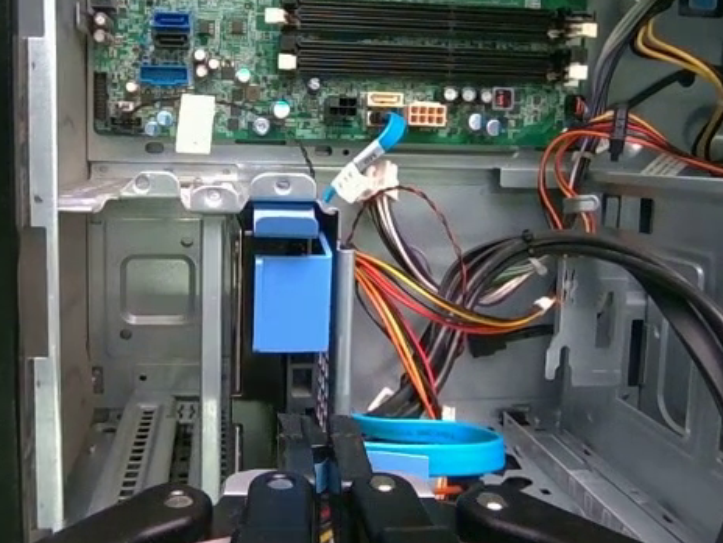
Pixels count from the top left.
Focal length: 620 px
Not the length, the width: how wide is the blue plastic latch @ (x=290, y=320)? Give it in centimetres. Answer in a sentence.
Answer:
The blue plastic latch @ (x=290, y=320) is approximately 2.1 centimetres in width.
